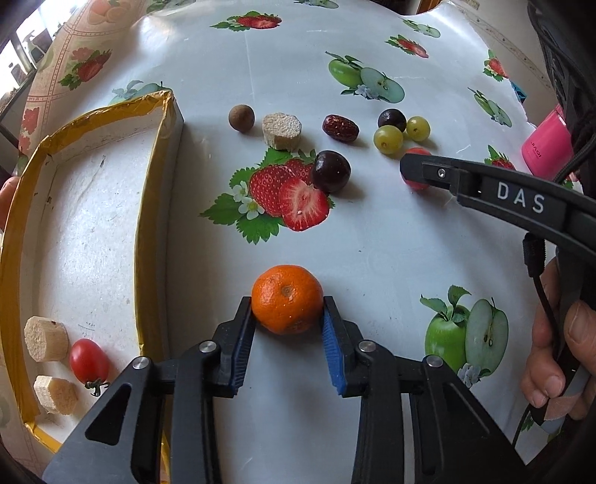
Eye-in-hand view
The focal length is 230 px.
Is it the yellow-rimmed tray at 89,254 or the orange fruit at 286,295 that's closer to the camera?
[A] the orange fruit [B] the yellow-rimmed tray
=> [A] the orange fruit
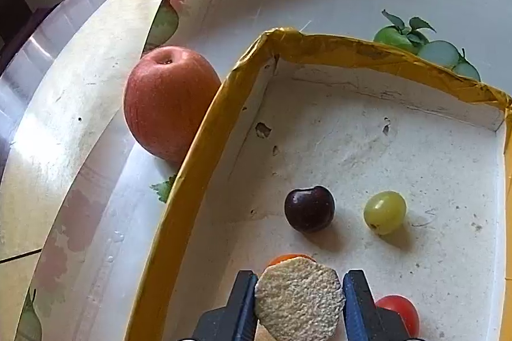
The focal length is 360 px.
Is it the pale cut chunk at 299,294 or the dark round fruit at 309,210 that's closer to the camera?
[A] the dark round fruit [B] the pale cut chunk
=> [B] the pale cut chunk
